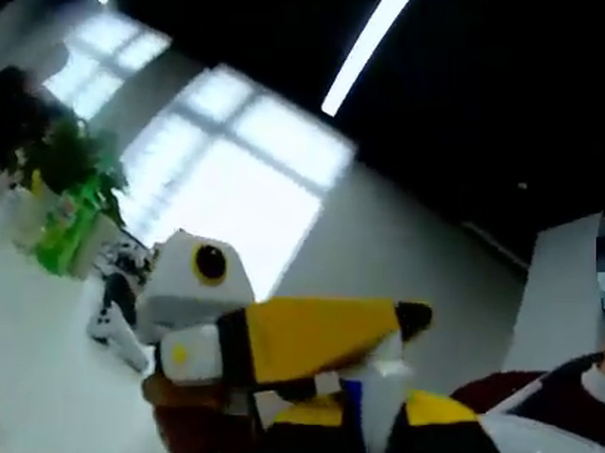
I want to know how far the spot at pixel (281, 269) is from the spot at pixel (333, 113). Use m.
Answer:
1.316 metres.
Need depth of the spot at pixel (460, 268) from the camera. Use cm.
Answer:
263.8 centimetres.
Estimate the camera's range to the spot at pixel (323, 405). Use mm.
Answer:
94 millimetres.
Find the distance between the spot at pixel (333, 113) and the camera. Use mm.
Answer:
2429 millimetres.
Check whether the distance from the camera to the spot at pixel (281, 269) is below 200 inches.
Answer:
Yes.
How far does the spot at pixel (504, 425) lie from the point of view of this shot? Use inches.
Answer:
4.1 inches.
